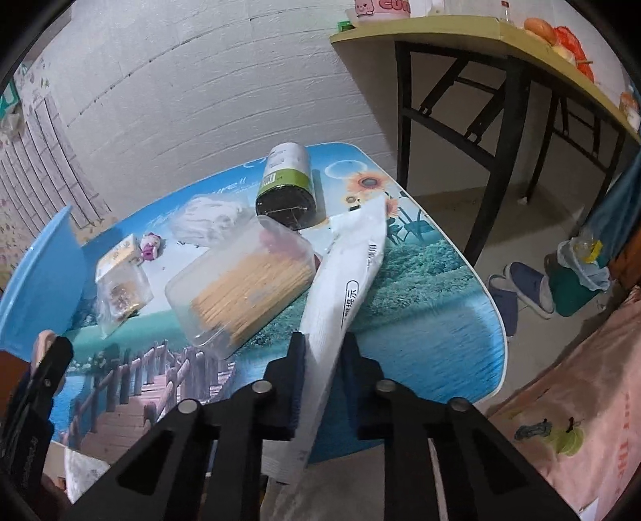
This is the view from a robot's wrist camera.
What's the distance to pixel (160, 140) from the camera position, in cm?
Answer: Its depth is about 55.4 cm.
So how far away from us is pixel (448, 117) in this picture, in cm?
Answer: Around 65.5 cm.
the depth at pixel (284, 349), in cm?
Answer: Close to 13.7 cm.
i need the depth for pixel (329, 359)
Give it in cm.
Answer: I'd estimate 10.5 cm.
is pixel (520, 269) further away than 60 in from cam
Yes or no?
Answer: no
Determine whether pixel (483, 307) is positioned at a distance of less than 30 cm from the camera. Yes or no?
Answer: yes
